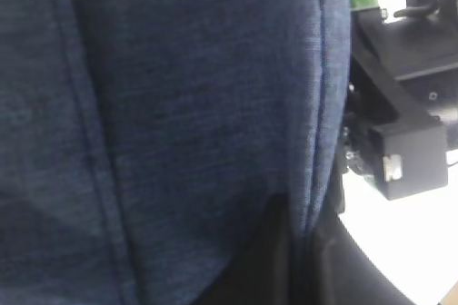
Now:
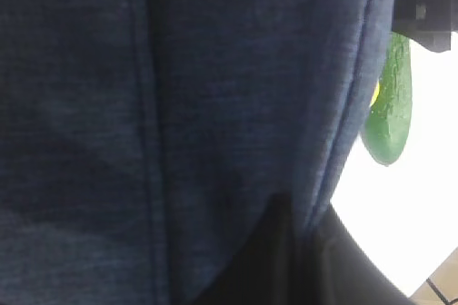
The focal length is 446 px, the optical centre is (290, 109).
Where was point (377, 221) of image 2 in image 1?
[379, 240]
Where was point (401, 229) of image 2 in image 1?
[406, 248]
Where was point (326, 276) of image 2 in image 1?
on the gripper
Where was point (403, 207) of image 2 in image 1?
[407, 224]
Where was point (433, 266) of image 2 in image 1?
[445, 287]
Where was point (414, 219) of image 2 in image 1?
[421, 236]
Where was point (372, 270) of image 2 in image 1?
on the gripper
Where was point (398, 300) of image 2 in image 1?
on the gripper
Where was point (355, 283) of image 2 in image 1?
on the gripper
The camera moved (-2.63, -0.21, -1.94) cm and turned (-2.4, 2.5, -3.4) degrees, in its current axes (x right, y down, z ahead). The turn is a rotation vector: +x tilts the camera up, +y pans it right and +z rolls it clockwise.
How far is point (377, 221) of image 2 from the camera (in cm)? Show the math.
Same point in image 1: (379, 240)
Lens distortion: small
With the camera's turn undone = (379, 240) rotated by (2.4, -2.5, 3.4) degrees = (351, 223)
Parallax in x = 351 - 377 = -26 px
Pixels from centre = 351 - 290 = 61 px
Depth = (focal length * move right - pixels from centre * move ahead) / parallax = (446 * (-2.63) - 61 * (-1.94)) / (-26) = (-1172.98 - (-118.34)) / (-26) = -1054.64 / (-26) = 40.6 cm
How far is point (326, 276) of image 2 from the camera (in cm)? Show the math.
Same point in image 1: it moves with the camera, so can't triangulate
Depth by eye: about 7.9 cm
